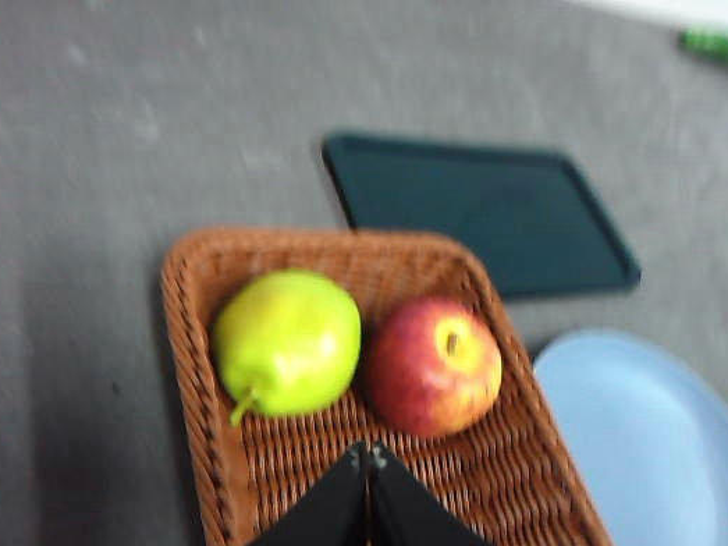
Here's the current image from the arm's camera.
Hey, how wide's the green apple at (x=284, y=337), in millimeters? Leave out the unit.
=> 74
